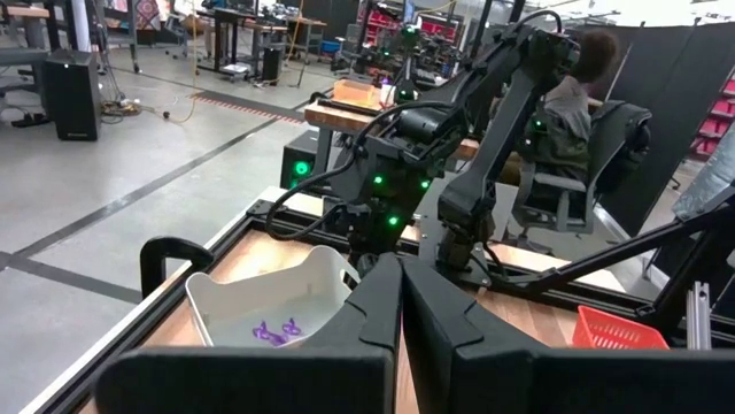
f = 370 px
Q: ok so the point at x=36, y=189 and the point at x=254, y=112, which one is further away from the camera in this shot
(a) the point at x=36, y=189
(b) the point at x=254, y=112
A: b
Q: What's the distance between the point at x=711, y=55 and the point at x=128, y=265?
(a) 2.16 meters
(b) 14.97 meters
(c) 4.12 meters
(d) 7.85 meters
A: c
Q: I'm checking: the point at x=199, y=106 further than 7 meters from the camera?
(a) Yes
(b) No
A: b
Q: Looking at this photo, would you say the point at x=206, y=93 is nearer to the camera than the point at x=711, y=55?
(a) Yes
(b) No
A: b
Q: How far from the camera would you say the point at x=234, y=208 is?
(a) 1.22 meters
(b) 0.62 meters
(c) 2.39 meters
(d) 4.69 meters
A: c
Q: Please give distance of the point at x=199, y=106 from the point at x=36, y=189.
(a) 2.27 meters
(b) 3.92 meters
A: a
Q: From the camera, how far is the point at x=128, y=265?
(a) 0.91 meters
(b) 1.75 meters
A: b
